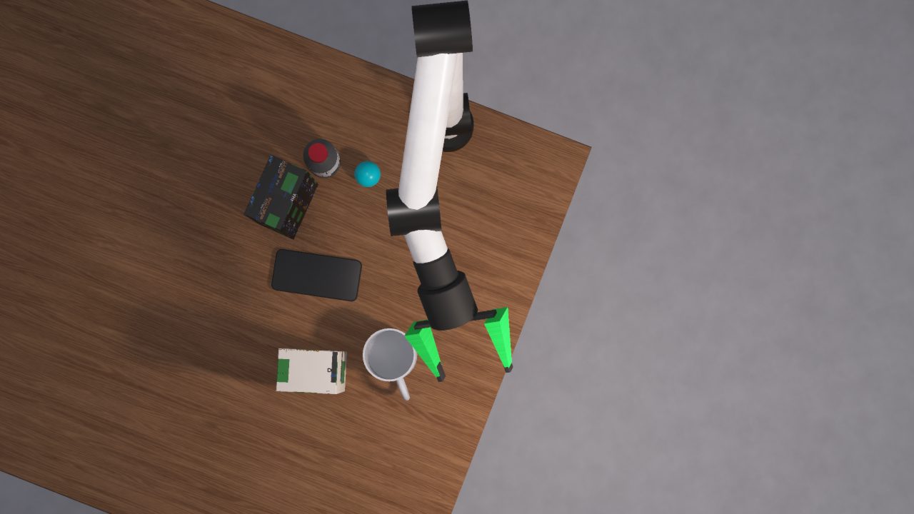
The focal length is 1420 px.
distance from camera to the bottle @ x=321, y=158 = 7.4 ft
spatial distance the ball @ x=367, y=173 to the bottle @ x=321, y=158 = 0.3 ft
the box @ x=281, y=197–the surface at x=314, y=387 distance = 1.0 ft
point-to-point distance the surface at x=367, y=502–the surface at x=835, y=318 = 4.2 ft
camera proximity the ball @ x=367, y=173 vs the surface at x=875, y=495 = the ball @ x=367, y=173
